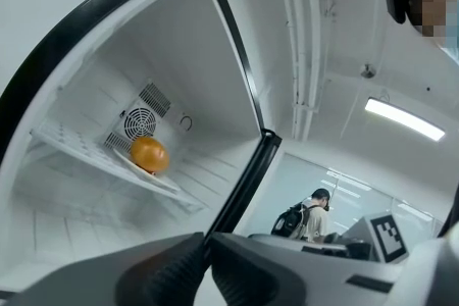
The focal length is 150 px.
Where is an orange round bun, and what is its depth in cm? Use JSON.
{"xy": [150, 154], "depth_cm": 27.9}
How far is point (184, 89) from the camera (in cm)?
37.0
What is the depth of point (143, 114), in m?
0.34
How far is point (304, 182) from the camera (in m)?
2.70
